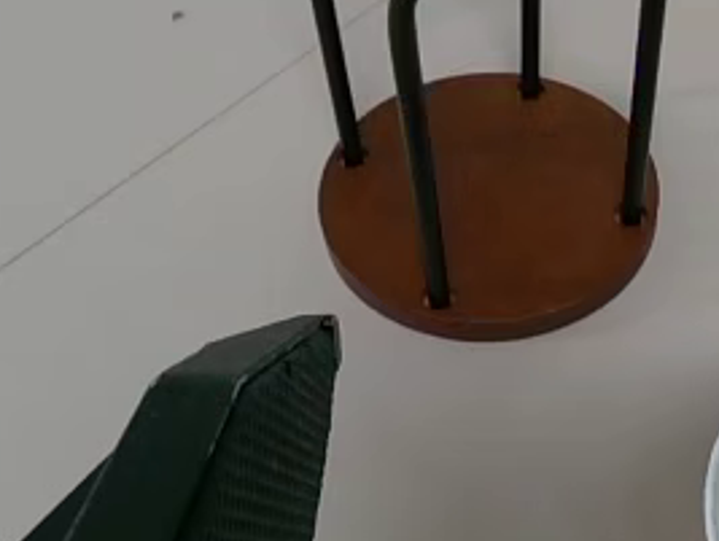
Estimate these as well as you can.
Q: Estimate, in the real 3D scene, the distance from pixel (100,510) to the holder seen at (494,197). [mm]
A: 270 mm
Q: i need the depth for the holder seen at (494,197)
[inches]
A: It's 13.0 in away.
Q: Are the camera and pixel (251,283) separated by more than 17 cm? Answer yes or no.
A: Yes
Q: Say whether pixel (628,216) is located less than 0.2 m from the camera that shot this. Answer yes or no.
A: No
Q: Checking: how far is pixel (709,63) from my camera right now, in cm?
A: It's 36.4 cm away.
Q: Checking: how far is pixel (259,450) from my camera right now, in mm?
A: Around 81 mm.
